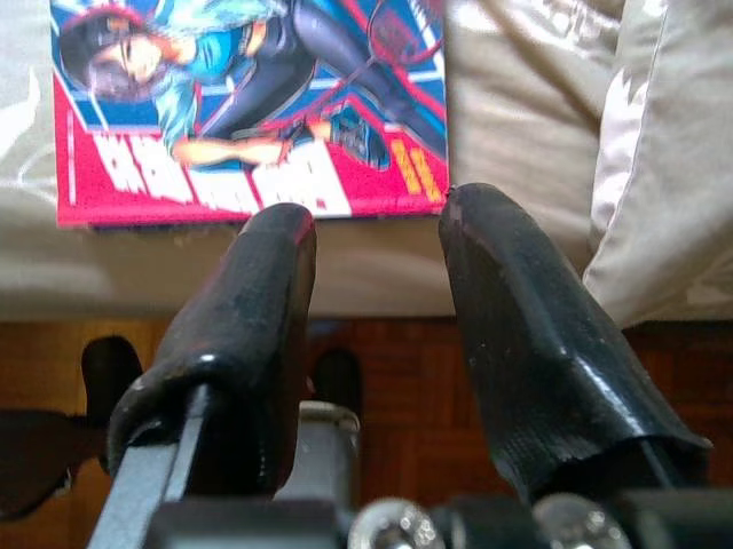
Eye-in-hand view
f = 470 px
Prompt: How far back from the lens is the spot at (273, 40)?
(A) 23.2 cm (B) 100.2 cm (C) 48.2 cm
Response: A

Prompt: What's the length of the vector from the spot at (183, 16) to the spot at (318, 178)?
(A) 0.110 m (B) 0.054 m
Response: A

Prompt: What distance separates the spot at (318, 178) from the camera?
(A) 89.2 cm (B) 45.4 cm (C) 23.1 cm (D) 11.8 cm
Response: C

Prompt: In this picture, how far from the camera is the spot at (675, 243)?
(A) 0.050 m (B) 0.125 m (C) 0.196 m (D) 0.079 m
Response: C

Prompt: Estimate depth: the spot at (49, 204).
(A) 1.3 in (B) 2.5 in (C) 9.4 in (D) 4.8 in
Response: C

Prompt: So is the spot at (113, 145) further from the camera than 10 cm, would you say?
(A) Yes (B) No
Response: A

